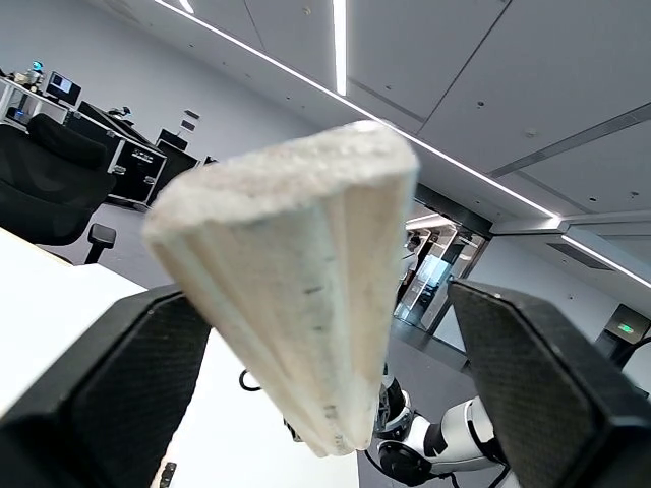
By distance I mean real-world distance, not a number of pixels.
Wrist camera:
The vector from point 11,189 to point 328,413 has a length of 1766 millimeters.
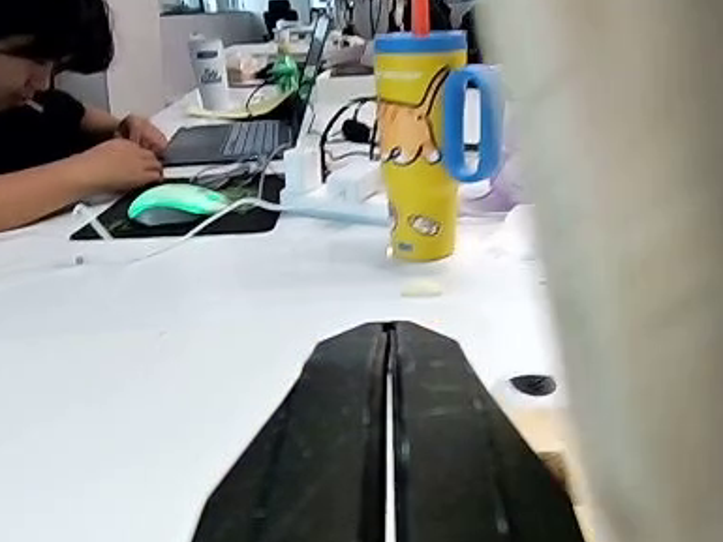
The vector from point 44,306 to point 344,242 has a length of 298 millimeters.
